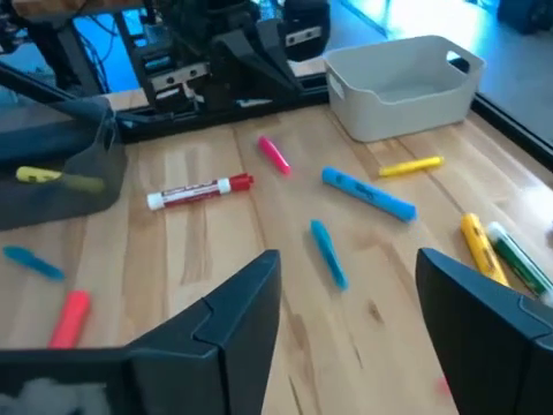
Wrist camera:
**If this image were projected onto a thin screen and watched from in front of the screen, would the blue marker at (347, 183) appear to the left or right of the green marker at (544, 288)?**
left

**If they were exactly equal in size, which would fill less of the frame: the green marker at (544, 288) or the pink marker at (270, 150)?**
the pink marker

**With focus locked on the green marker at (544, 288), does the pink marker at (270, 150) sit behind the focus or in front of the focus?**
behind the focus

**If the camera image were flipped horizontally, on which side of the pink marker at (270, 150) would the green marker at (544, 288) appear, right or left?**
left

**Which of the green marker at (544, 288) or the blue marker at (347, 183) leaves more empty space between itself and the top of the image?**
the green marker

